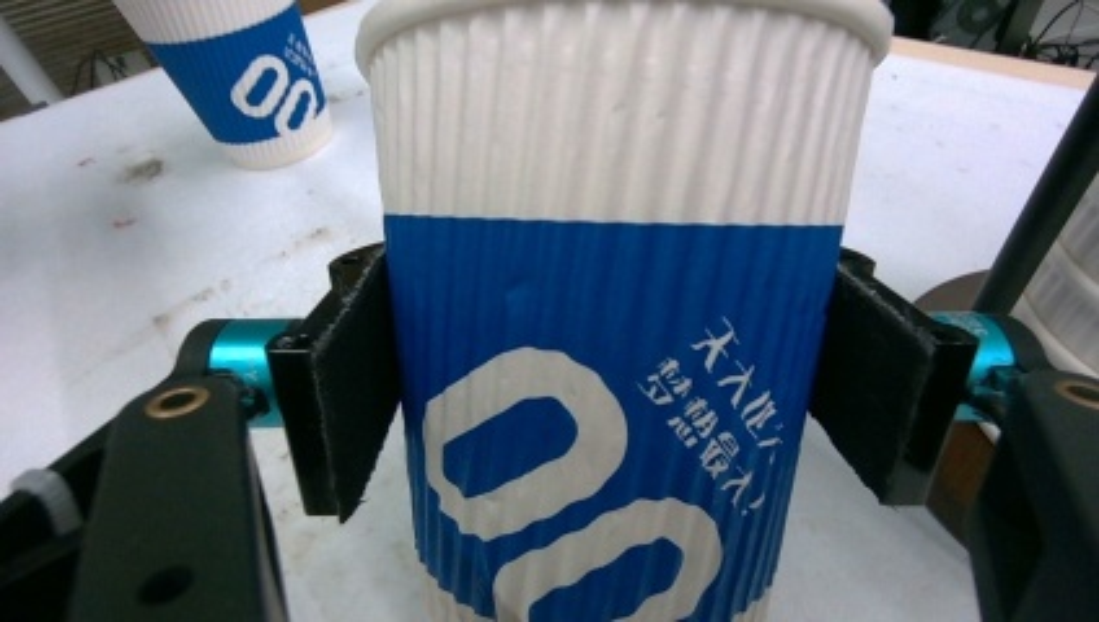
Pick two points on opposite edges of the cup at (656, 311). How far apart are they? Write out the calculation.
Actual size ≈ 5.8 cm
Endpoints: (395, 311), (825, 311)
Size in the image = 825 - 395 = 430 px
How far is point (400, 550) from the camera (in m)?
0.141
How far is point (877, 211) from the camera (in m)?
0.213
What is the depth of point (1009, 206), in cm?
20.7
